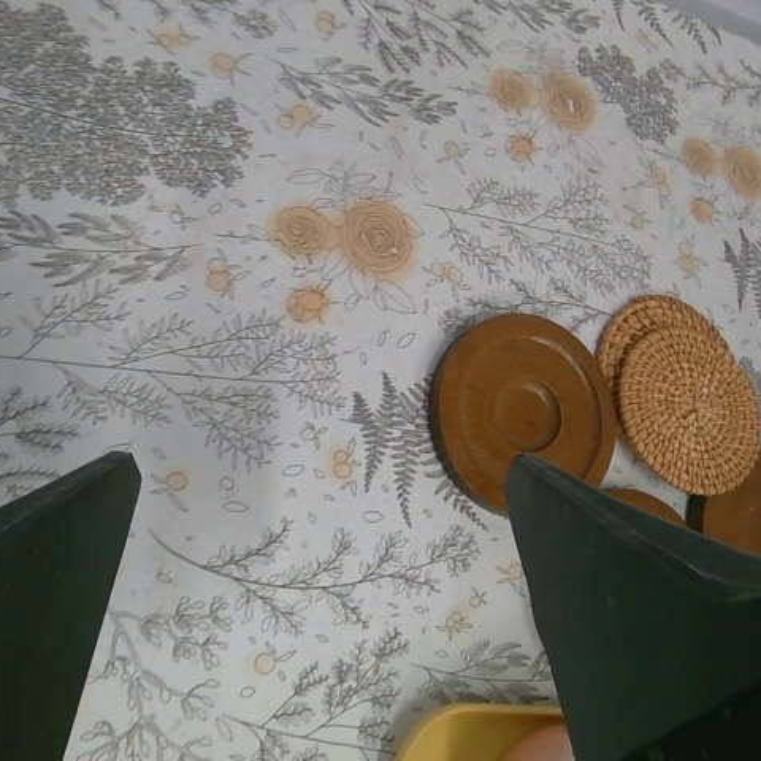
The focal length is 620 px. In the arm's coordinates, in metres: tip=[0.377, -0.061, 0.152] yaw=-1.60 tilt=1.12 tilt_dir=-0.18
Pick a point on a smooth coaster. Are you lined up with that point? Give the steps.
Smooth coaster: pixel (522, 408)
Going straight down, the gripper lands at: (229, 494)
Offset right in the image ≈ 0.151 m
Offset up in the image ≈ 0.047 m
Image right, in the arm's axes = (cos(yaw), sin(yaw)) = (cos(-1.60), sin(-1.60)) = (-0.029, -1.000)
Image up, in the arm's axes = (-sin(yaw), cos(yaw)) = (1.000, -0.029)
Move = offset right × image right + offset up × image up = 0.151 × (-0.029, -1.000) + 0.047 × (1.000, -0.029) = (0.043, -0.152) m
New position = tip + move = (0.377, -0.061) + (0.043, -0.152) = (0.420, -0.213) m
Distance to move = √(0.043² + (-0.152)²) = 0.158 m
Lined up (within 0.02 m)? 0.158 ≥ 0.02, so no
